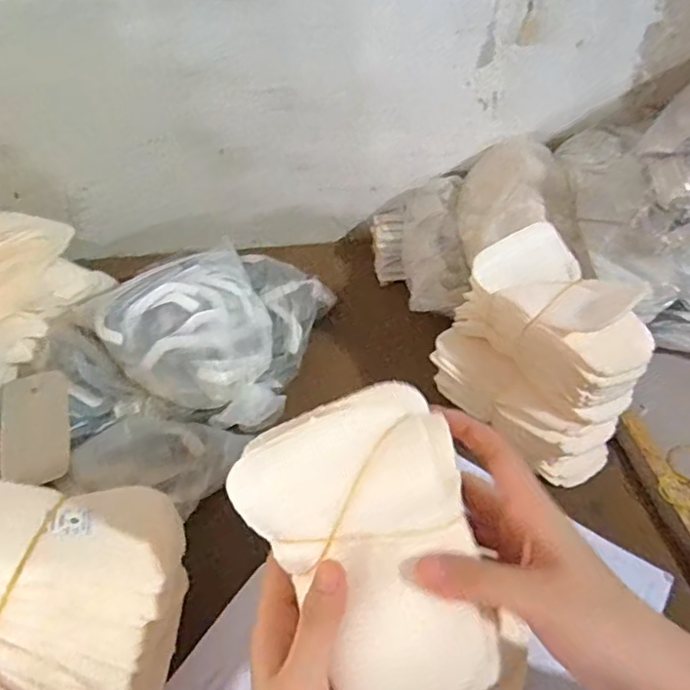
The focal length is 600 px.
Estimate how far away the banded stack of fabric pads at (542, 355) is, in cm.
48.9
